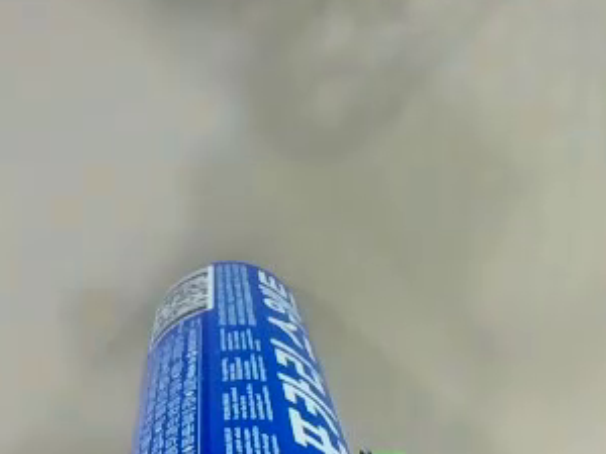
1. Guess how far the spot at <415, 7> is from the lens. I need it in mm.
249 millimetres from the camera.
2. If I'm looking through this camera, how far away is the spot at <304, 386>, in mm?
Roughly 151 millimetres.
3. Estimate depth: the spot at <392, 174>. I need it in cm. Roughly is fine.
Close to 26 centimetres.
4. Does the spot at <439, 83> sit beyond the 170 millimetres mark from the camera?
Yes
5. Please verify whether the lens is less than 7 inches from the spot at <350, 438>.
No
